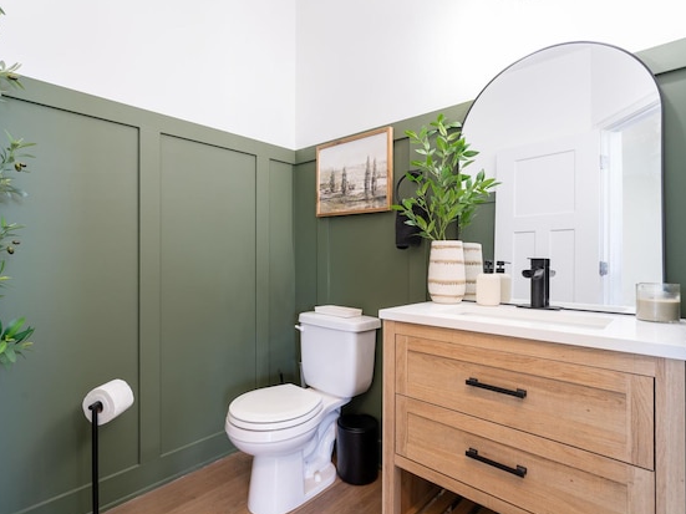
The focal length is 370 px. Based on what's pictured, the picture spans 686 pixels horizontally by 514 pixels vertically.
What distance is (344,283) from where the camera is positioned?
6.98 feet

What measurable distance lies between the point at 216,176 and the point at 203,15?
2.75 feet

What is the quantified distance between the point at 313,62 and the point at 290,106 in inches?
11.6

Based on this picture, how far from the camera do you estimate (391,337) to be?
134 centimetres

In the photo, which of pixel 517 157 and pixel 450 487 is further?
pixel 517 157

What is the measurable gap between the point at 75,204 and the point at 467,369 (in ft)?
5.44

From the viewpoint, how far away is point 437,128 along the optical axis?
169 cm

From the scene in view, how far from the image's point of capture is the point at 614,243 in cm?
133

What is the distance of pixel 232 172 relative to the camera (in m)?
2.06

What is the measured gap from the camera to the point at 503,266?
1.54 meters

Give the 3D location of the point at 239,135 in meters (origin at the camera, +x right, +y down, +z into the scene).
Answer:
(-0.60, -0.70, 2.09)

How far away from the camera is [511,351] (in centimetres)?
107

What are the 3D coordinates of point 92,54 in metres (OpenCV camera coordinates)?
(-1.08, -0.87, 1.56)

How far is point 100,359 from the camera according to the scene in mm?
1576

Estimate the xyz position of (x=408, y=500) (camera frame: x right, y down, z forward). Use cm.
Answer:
(27, 99, 148)

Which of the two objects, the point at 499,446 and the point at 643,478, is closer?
the point at 643,478

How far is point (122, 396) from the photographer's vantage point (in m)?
1.37

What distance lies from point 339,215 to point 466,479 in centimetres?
143

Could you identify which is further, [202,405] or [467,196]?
[202,405]

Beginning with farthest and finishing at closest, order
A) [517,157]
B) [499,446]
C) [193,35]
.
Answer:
1. [193,35]
2. [517,157]
3. [499,446]

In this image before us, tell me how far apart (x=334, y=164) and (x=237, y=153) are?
0.56 meters

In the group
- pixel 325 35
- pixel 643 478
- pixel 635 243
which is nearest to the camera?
pixel 643 478

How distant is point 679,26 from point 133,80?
6.94 feet
